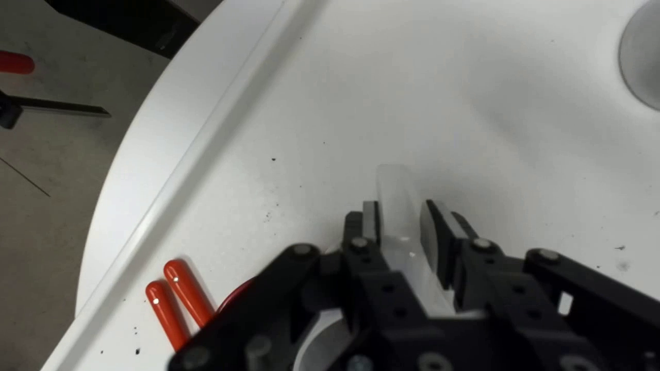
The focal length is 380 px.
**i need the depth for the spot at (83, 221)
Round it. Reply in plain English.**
The depth is 122 cm.

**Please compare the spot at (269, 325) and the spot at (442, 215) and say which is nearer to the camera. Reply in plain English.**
That would be the spot at (269, 325).

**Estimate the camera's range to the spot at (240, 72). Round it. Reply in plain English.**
The depth is 30 cm.

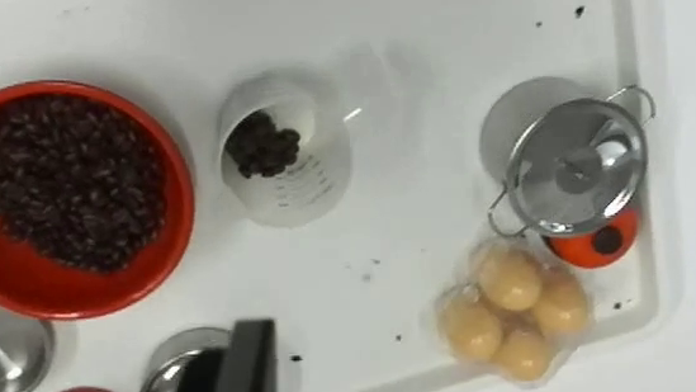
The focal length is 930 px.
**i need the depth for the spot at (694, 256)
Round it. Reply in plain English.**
The depth is 75 cm.

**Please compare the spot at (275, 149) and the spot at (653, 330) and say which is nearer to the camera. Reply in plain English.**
That would be the spot at (275, 149).

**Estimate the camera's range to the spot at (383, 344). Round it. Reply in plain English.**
The depth is 74 cm.

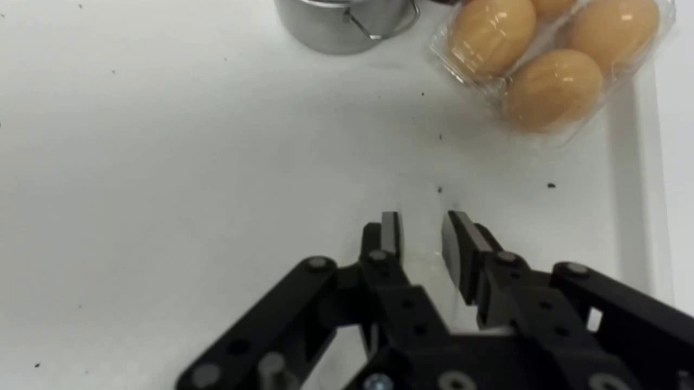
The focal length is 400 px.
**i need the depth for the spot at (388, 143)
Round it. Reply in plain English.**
The depth is 27 cm.

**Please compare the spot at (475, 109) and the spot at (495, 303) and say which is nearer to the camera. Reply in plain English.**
That would be the spot at (495, 303).

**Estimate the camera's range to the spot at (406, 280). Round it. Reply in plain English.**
The depth is 11 cm.

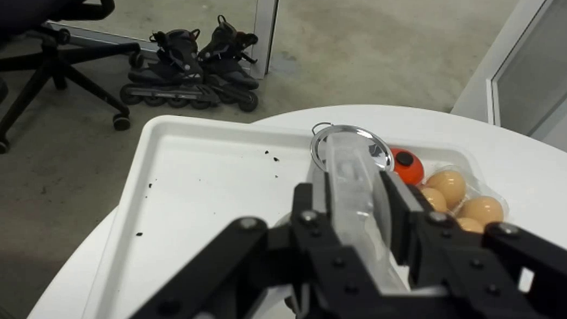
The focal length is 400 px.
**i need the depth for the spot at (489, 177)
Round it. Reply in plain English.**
The depth is 57 cm.

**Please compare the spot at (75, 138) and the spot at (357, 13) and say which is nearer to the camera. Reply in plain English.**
That would be the spot at (75, 138).

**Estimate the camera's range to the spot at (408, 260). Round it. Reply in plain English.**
The depth is 14 cm.

